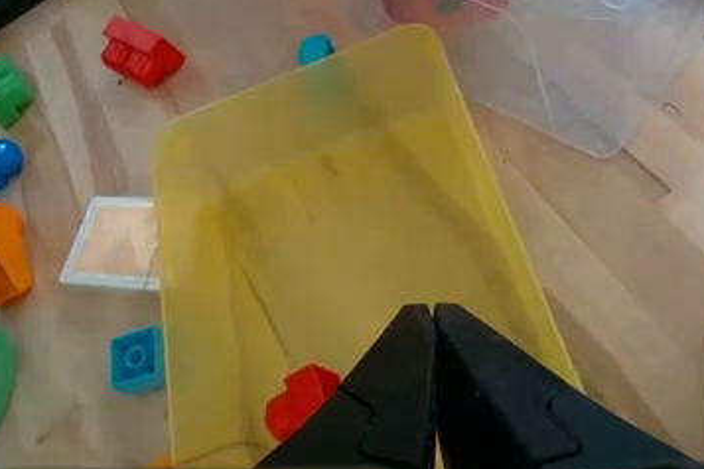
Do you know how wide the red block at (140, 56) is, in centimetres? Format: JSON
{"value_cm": 4.1}

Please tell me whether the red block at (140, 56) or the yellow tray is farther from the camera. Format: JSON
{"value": "red block"}

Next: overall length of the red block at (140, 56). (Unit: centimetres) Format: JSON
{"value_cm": 6.0}

